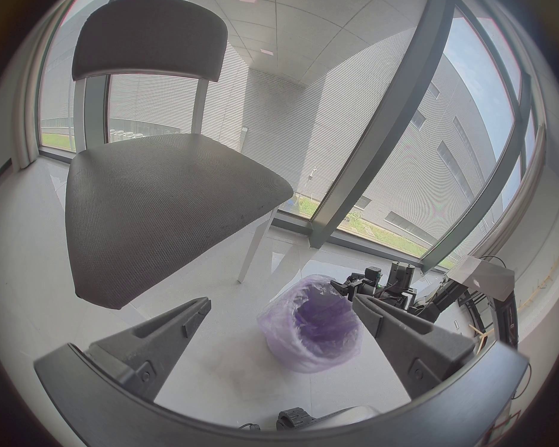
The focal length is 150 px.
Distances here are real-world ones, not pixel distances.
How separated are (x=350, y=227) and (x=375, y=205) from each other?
0.222 m

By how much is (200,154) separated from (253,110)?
45.4cm

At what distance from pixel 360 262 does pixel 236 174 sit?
96.8cm

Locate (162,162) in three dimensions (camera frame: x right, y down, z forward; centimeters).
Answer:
(-19.6, -10.3, 20.9)

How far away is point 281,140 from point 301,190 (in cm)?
27.8

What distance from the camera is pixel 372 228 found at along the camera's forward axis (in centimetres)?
101.0

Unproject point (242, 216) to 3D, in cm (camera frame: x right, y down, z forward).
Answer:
(-5.2, -0.9, 21.2)

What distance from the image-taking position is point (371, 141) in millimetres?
557

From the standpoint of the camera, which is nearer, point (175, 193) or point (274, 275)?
point (175, 193)

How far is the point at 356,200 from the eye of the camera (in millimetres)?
671

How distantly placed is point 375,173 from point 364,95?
13.98 inches

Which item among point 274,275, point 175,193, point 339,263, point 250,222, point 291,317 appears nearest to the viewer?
point 175,193

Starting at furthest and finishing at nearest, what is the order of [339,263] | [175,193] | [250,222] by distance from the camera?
[339,263], [250,222], [175,193]

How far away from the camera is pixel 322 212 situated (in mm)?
840

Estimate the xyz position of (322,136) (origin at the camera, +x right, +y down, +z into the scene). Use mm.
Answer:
(194, -397, 635)

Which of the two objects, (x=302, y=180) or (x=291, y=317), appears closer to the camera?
(x=291, y=317)

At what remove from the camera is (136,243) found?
0.382ft

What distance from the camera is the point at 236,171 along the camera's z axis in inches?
10.96

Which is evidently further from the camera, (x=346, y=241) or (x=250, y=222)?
(x=346, y=241)

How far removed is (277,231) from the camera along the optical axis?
867 mm

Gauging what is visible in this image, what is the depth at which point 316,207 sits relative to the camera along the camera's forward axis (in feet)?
2.917

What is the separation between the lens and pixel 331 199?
77.6 cm

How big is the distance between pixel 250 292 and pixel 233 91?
2.700ft
